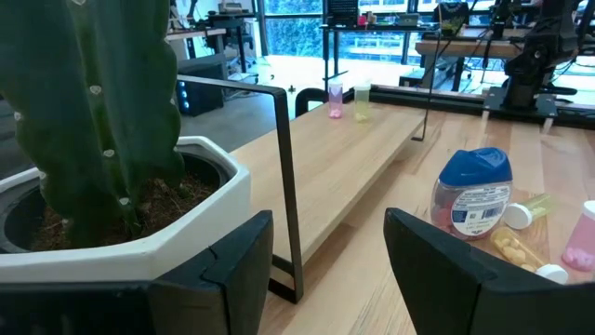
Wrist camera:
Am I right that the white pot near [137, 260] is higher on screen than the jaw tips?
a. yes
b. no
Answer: b
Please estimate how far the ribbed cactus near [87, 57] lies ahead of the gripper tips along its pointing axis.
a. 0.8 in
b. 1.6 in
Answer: a
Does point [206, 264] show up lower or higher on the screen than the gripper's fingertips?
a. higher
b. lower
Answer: b
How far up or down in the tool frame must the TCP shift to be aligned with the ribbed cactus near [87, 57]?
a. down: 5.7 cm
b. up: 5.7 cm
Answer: b
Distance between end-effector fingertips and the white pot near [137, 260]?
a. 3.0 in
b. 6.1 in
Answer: a
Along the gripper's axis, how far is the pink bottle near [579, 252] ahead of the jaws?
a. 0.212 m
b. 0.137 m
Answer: b
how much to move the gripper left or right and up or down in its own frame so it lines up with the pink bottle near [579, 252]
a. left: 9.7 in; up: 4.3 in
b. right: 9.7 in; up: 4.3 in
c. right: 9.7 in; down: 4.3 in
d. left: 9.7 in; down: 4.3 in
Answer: c
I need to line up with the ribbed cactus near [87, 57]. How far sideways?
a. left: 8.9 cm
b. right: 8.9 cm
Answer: a
